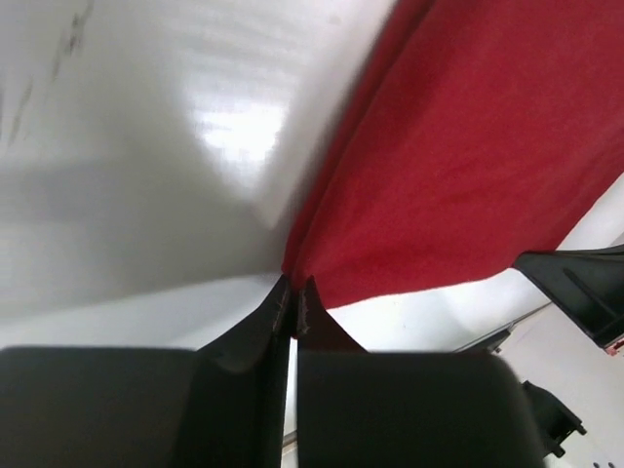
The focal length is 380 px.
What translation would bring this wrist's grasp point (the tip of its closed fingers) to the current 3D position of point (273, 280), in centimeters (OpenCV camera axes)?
(-1.0, 0.1, 0.7)

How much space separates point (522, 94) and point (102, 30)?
160 millimetres

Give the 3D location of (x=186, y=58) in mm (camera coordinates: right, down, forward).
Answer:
(-27, -39, 82)

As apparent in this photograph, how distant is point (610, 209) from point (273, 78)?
1.678ft

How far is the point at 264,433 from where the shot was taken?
6.3 cm

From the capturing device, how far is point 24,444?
0.096ft

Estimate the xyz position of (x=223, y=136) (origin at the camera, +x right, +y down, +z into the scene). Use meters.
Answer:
(-0.023, -0.026, 0.100)

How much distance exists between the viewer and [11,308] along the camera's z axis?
99 millimetres

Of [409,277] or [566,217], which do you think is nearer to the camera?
[409,277]

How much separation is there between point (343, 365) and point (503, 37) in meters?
0.143

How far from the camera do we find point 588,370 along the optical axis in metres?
0.715

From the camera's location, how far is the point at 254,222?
12.8cm

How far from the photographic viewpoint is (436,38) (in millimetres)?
117

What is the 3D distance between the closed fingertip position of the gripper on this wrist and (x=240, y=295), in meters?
0.023

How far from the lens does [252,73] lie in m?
0.093

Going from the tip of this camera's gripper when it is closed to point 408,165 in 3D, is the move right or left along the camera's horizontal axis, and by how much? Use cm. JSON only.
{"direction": "right", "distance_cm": 4.3}

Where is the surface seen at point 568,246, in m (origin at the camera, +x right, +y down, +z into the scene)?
(0.308, 0.010, 0.454)

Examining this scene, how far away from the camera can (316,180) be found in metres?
0.131

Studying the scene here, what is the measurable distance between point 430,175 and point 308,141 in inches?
2.68

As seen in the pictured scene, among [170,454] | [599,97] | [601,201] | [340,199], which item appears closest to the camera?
[170,454]

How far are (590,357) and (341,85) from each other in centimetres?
83.4

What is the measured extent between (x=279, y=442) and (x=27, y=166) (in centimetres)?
7.7

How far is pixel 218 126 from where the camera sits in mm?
97

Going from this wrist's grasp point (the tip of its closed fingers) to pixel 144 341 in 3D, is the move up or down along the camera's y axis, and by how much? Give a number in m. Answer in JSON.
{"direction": "down", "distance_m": 0.021}

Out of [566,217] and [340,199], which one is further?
[566,217]

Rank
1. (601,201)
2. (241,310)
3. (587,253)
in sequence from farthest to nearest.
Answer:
(601,201) > (587,253) > (241,310)

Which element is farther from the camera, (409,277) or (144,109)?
(409,277)
